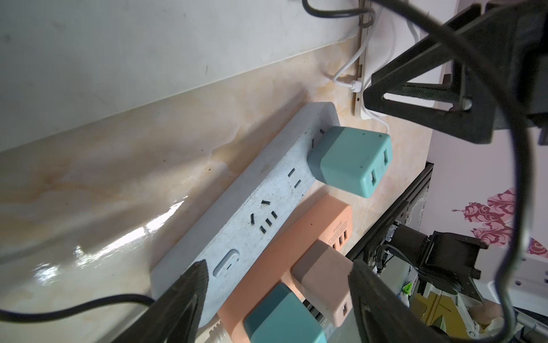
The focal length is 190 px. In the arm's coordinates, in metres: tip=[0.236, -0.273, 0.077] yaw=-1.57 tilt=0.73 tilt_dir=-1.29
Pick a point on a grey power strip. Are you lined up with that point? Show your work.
Grey power strip: pixel (252, 204)
Spot straight below the gripper: (237, 236)
Error right in the image ~ 0.012 m
Error up in the image ~ 0.018 m
Image right, in the arm's axes = (cos(yaw), sin(yaw)) = (cos(-1.57), sin(-1.57)) = (0.001, -1.000)
Image up, in the arm's axes = (-sin(yaw), cos(yaw)) = (1.000, 0.001)
Move = error right * image right + error up * image up = 0.012 * (0.001, -1.000) + 0.018 * (1.000, 0.001) = (0.018, -0.012) m
New position = tip + move = (0.236, -0.273) + (0.018, -0.012) = (0.254, -0.285) m
Distance to move = sqrt(0.018**2 + (-0.012)**2) = 0.022 m
Lined up (within 0.02 m)? 0.022 >= 0.02, so no
